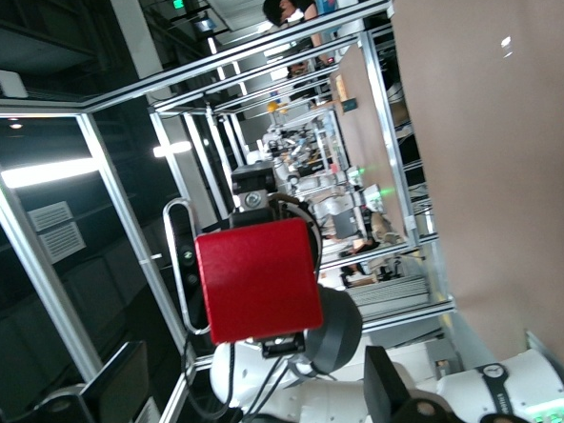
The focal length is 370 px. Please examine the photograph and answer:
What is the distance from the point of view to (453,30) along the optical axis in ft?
2.717

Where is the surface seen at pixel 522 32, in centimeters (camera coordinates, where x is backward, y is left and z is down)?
(-59.4, -38.8, -28.8)

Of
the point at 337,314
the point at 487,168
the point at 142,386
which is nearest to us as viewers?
the point at 142,386

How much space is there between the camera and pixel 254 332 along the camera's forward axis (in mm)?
163

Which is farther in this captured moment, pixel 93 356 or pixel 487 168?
pixel 93 356

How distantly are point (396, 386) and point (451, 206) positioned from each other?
47.34 inches

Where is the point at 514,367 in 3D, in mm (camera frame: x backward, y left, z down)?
(-817, -525, 352)

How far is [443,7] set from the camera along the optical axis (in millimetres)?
850

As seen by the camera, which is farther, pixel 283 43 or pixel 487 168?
pixel 283 43

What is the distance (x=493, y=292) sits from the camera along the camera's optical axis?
1.037 meters

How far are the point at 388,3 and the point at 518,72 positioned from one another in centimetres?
76.7

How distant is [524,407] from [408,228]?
4.810ft

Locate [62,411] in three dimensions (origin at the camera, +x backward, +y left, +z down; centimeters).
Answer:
(-10.2, 6.2, 5.6)

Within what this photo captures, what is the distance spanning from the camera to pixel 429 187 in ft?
4.573

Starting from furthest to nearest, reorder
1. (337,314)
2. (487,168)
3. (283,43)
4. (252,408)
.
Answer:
1. (283,43)
2. (487,168)
3. (252,408)
4. (337,314)

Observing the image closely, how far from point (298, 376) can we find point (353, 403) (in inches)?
6.05

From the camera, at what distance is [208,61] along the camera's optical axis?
1.335 metres

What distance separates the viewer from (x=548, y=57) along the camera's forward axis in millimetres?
551

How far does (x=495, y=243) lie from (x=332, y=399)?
618 millimetres

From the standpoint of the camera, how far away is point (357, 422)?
0.571 m

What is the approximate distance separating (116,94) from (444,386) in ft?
4.602

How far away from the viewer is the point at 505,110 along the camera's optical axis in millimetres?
707

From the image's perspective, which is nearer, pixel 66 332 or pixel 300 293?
pixel 300 293
